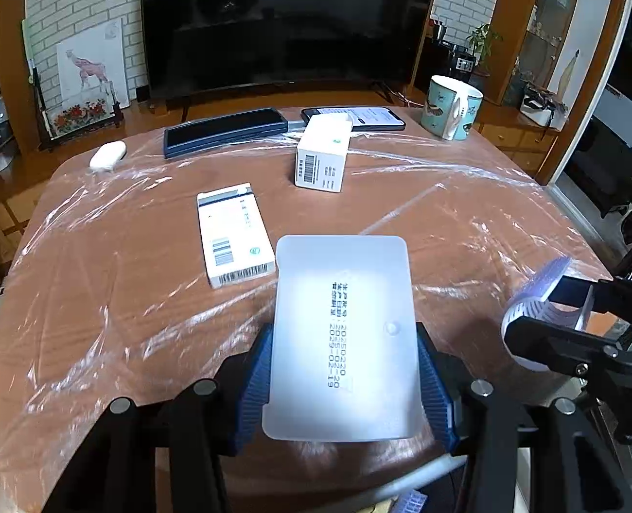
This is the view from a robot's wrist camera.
the flat medicine box at pixel column 235, row 233-the roller at pixel column 538, row 282 closer to camera - The roller
the roller at pixel column 538, row 282 distance from the mug at pixel column 450, row 107 - 34.1 centimeters
the mug at pixel column 450, row 107 distance from lens - 35.3 centimeters
camera-nearest of the frosted white plastic case at pixel column 344, row 311 and the dark blue case at pixel column 225, row 132 - The frosted white plastic case
depth reading for the white carton at pixel column 323, row 156 - 25.9 centimeters
the point at column 320, row 219 depth - 26.2 centimeters
spatial distance the flat medicine box at pixel column 235, row 233 to the white carton at pixel column 323, row 156 - 10.6 centimeters
